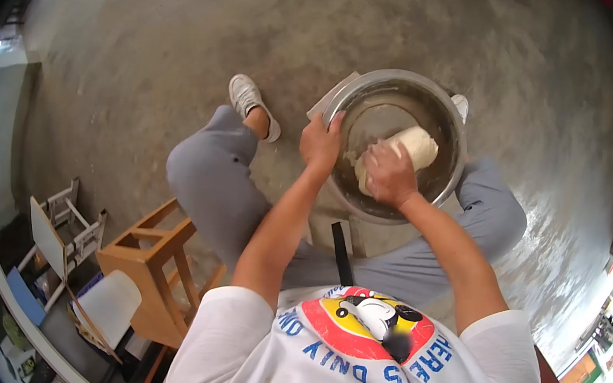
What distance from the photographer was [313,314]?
0.745 ft

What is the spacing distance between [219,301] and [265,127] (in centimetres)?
50.9

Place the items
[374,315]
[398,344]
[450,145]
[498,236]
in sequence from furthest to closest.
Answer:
[450,145] → [498,236] → [374,315] → [398,344]

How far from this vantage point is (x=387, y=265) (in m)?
0.437

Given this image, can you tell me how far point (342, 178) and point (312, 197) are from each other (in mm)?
172

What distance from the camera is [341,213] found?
836 millimetres

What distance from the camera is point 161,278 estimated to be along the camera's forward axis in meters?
0.453

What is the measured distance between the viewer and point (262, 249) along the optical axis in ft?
1.089

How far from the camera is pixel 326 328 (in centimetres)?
20.9

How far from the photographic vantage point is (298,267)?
1.504 ft

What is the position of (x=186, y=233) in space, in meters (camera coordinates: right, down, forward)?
(-0.330, 0.112, 0.588)

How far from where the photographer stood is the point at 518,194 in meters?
0.751

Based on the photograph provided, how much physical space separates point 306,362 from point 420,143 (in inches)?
17.16

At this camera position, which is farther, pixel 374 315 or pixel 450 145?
pixel 450 145

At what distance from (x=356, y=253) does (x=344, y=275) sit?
24.4cm

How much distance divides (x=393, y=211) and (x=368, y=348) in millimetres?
381

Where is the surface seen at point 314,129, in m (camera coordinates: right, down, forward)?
(0.015, -0.117, 0.439)

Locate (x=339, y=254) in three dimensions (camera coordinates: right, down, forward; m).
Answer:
(0.067, 0.128, 0.473)

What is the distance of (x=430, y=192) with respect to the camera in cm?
52.3

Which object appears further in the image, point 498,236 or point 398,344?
point 498,236

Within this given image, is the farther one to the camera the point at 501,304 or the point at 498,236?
the point at 498,236

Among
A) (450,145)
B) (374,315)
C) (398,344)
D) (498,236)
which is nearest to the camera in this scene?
(398,344)

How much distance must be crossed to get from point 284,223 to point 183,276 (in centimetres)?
42.9
